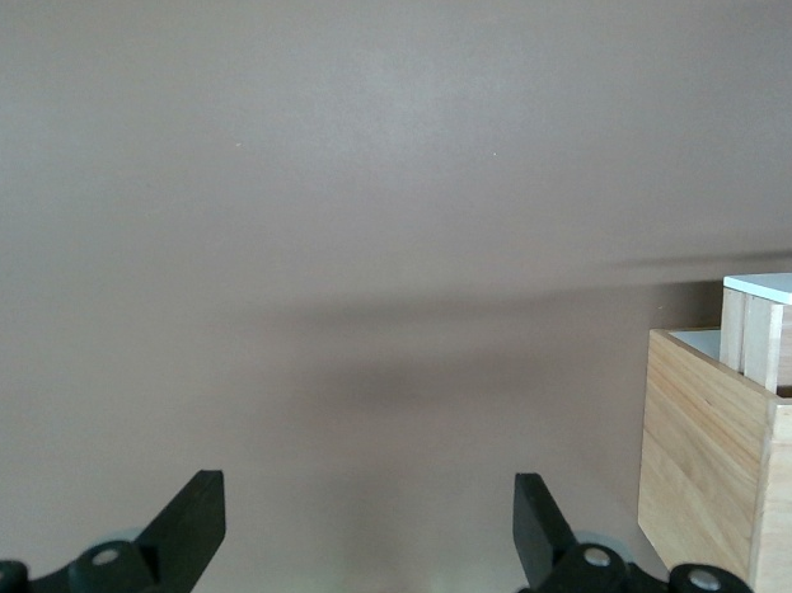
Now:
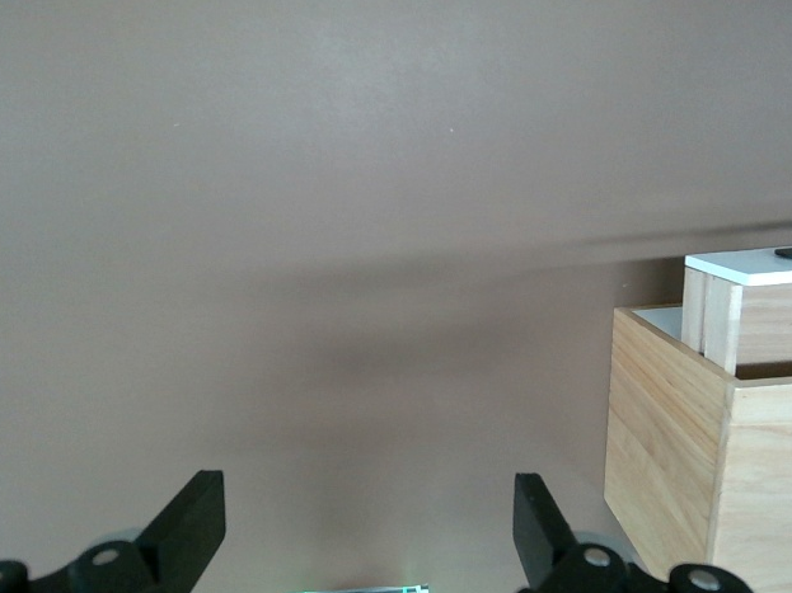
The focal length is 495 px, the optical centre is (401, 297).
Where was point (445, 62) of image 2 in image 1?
[490, 91]
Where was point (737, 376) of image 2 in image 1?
[779, 394]
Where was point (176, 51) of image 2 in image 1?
[242, 78]
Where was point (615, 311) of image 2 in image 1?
[651, 333]
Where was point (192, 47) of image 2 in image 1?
[257, 75]
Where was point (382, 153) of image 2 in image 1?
[427, 174]
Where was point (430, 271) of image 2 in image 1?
[469, 287]
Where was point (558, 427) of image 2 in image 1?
[592, 447]
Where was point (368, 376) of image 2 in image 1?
[405, 388]
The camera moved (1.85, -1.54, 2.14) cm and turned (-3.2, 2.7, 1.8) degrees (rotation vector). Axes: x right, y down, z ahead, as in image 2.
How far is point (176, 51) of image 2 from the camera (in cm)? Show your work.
In image 1: (242, 78)
Lens distortion: small
Without the rotation = (242, 78) rotated by (3.2, -2.7, -1.8) degrees = (204, 46)
Shift in x = 204 − 176 = 28 px
Pixels from centre = 204 − 401 = -197 px
Depth = (focal length × move right − pixels from centre × move ahead) ÷ shift = (495 × 1.85 − (-197) × 2.14) ÷ 28 = (915.75 − (-421.58)) ÷ 28 = 1337.33 ÷ 28 = 47.8 cm
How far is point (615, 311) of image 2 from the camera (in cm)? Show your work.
In image 1: (651, 333)
Lens distortion: small
Without the rotation = (651, 333) rotated by (3.2, -2.7, -1.8) degrees = (622, 297)
Shift in y = 297 − 311 = -14 px
Pixels from centre = 297 − 297 = 0 px
Depth = (focal length × move down − pixels from centre × move ahead) ÷ shift = (495 × (-1.54) − 0 × 2.14) ÷ (-14) = (-762.3 − 0) ÷ (-14) = -762.3 ÷ (-14) = 54.4 cm
